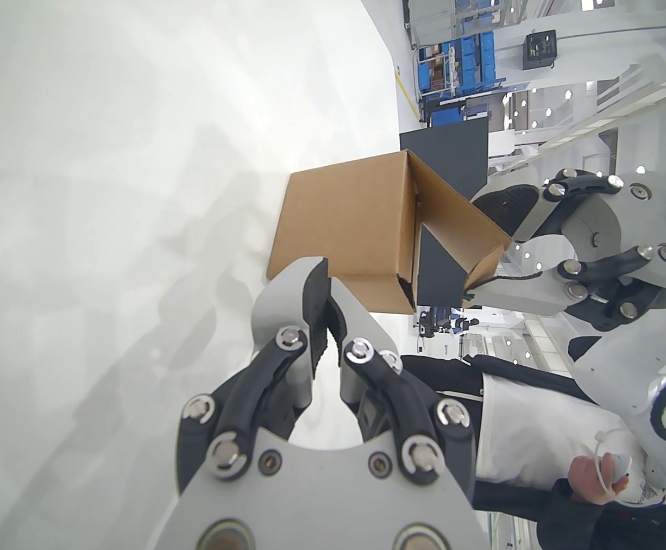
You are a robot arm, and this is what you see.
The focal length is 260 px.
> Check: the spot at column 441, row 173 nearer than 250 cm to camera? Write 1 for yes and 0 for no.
1
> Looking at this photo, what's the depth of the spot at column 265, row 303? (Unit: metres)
0.100 m.
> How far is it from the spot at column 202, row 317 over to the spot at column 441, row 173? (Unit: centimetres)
109.7 cm.
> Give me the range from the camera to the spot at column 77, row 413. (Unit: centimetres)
7.7 cm.
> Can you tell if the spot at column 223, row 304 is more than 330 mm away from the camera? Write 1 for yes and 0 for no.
0
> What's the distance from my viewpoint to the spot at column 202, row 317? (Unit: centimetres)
12.4 cm.
